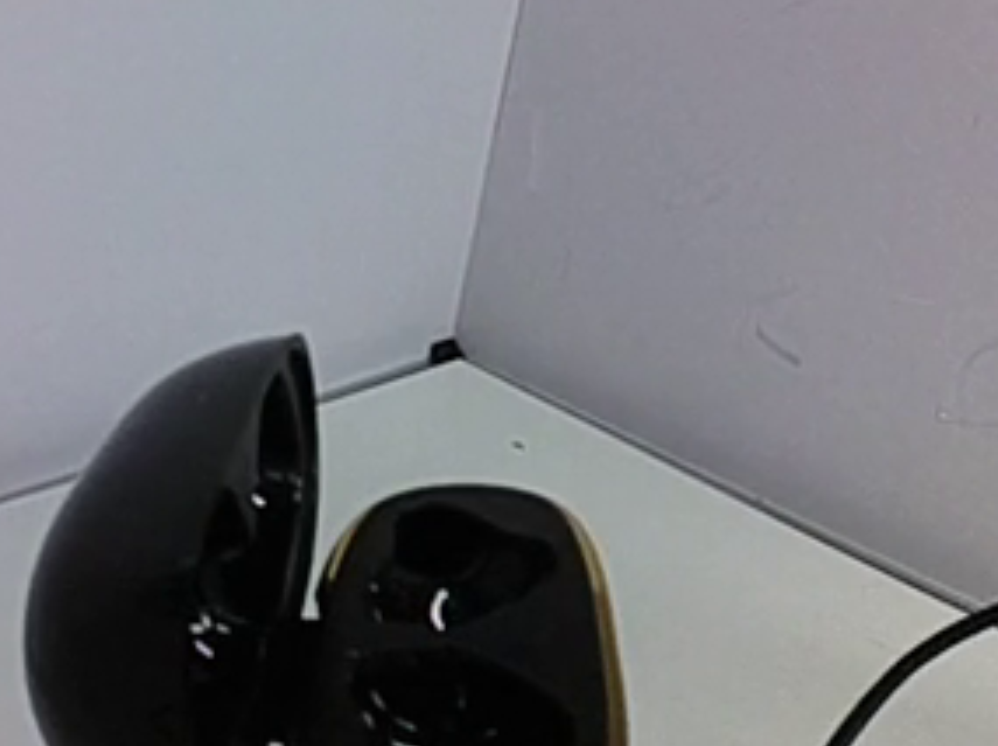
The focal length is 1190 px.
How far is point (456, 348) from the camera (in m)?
1.117
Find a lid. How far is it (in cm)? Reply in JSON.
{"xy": [173, 565], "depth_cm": 8.2}
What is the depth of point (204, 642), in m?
0.081
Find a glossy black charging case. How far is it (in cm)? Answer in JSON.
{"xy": [446, 698], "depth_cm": 8.0}
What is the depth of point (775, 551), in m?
0.840
